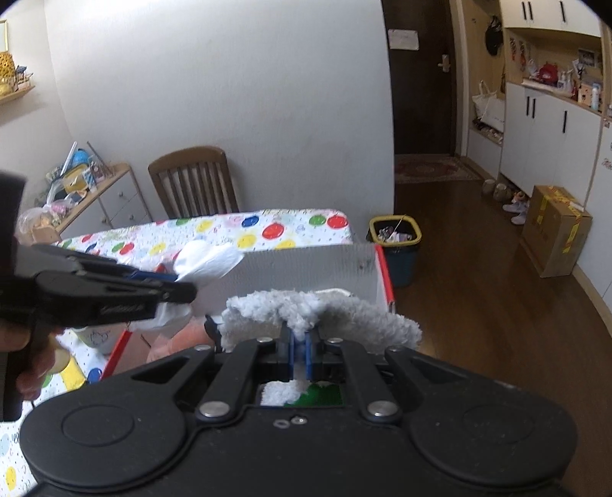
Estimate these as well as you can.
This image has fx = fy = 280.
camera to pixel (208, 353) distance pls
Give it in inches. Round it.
3 in

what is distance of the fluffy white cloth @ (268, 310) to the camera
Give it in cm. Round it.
13 cm

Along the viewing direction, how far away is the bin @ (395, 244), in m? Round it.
1.22 m

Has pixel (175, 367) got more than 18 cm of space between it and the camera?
nope

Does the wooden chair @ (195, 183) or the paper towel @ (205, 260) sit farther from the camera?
the wooden chair

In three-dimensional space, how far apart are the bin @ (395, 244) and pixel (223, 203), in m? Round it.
0.82 m

